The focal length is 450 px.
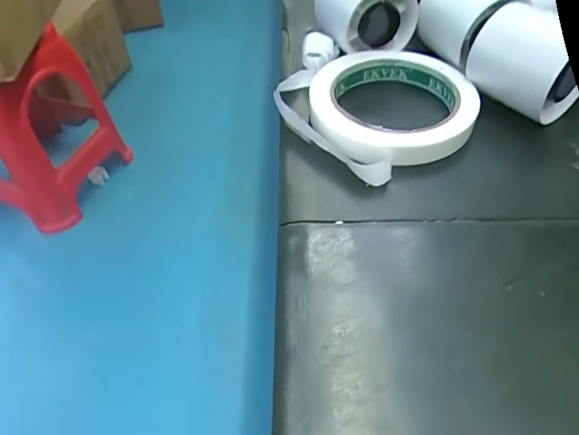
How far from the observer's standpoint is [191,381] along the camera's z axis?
1.254 metres

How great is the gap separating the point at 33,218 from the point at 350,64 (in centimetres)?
107.3

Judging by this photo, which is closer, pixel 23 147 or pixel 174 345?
pixel 23 147

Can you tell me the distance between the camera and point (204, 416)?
1.232 metres

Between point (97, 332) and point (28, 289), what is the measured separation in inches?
8.57

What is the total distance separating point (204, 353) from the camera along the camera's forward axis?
1277mm

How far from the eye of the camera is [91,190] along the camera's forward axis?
4.029 feet

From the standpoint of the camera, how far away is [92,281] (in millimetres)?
1259

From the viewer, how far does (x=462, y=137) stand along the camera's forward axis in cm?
26.9

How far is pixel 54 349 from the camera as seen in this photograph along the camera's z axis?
4.080 ft

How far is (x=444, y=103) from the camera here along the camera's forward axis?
31.9 cm

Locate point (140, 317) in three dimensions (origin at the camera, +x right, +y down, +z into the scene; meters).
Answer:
(-0.419, 0.281, 1.262)

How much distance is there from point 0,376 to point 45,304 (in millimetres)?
219

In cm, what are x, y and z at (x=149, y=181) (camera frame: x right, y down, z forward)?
(-38.6, -10.0, 124.1)

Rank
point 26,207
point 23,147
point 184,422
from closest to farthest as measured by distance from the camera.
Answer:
point 23,147 < point 26,207 < point 184,422

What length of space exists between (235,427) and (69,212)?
0.728m

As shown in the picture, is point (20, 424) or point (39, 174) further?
point (20, 424)

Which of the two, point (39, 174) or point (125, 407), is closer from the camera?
point (39, 174)

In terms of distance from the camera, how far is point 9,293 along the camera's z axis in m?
1.217

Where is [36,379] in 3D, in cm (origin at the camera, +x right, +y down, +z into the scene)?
(-69.4, 44.3, 123.3)

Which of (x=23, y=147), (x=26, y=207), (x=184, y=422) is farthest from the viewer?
(x=184, y=422)

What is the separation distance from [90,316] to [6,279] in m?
0.239

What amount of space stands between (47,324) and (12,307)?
0.101m
